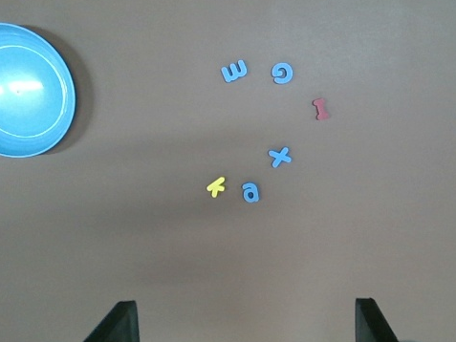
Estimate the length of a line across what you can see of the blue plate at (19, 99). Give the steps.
Actual size ~ 19.4 cm
Edges: (19, 27), (19, 157)
Apparent size = 157 - 27 = 130 px
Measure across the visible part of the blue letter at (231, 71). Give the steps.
Actual size ~ 3.7 cm
Edges: (223, 76), (245, 66)
Apparent size = sqrt((245 - 223)**2 + (76 - 66)**2) = 24 px
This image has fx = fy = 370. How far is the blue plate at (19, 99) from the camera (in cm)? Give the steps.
Depth = focal length * actual size / apparent size = 370 * 19.4 / 130 = 55.2 cm
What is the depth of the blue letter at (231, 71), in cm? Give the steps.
Depth = focal length * actual size / apparent size = 370 * 3.7 / 24 = 57.0 cm
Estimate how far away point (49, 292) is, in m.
0.652
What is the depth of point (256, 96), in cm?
57.7
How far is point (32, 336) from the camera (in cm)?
67.2
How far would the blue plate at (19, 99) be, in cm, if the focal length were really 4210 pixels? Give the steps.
Depth = focal length * actual size / apparent size = 4210 * 19.4 / 130 = 628.3 cm
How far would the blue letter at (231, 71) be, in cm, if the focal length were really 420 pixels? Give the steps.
Depth = focal length * actual size / apparent size = 420 * 3.7 / 24 = 64.8 cm
